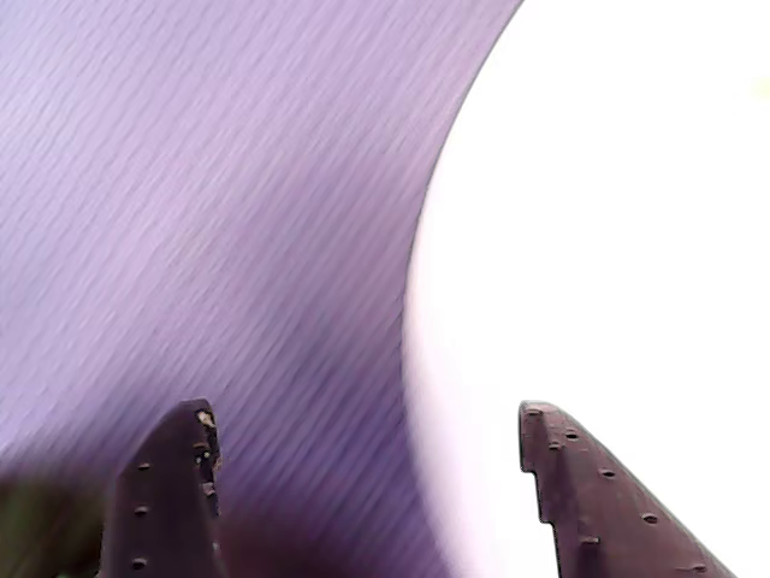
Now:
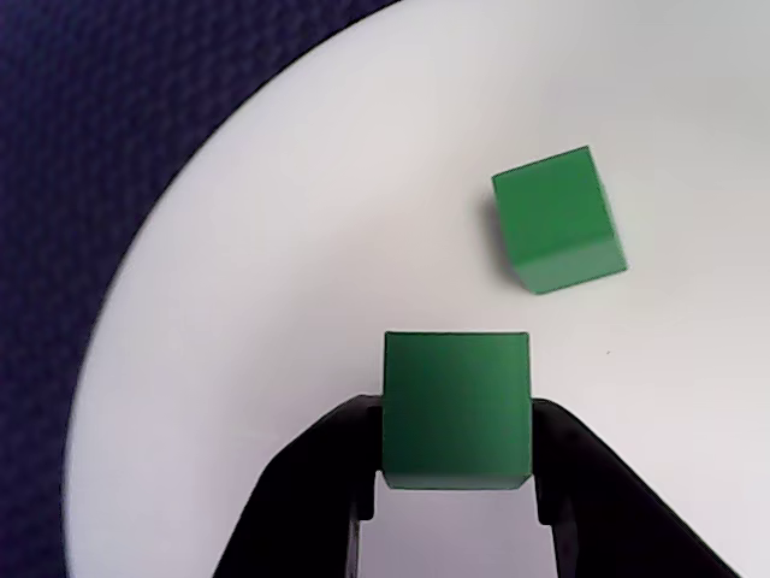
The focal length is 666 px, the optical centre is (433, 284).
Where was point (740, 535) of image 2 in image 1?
out of view
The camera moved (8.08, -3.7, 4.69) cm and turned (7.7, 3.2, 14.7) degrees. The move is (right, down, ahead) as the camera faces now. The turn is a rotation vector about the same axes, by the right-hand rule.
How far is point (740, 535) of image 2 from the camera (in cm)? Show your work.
Match in image 1: out of view, so can't triangulate
Estimated depth ≈ 13.3 cm
